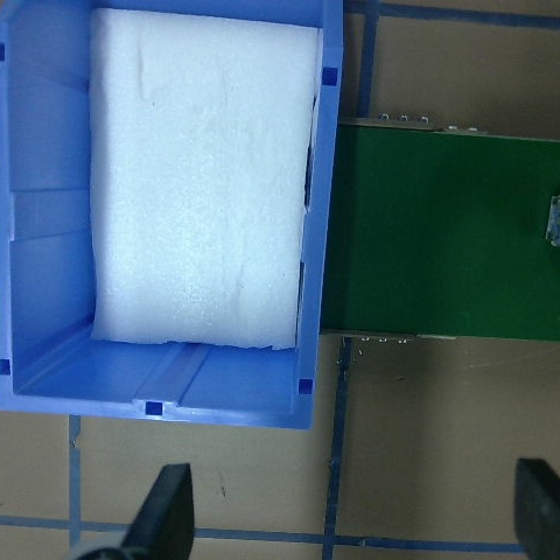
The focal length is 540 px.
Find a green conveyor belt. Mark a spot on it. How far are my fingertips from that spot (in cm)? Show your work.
Where the fingertips would meet: at (349, 476), depth ≈ 16.0 cm
Green conveyor belt: at (440, 251), depth ≈ 39.7 cm
Forward = object depth - fingertip depth = 39.7 - 16.0 = 23.7 cm
Right of the fingertips ≈ 8.5 cm
Down from the fingertips ≈ -8.0 cm
Straight-line distance = √(forward² + right² + down²) = √(23.7² + 8.5² + (-8.0)²) = 26.4 cm
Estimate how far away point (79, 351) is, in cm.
42.2
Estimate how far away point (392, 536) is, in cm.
51.6
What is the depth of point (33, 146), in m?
0.346
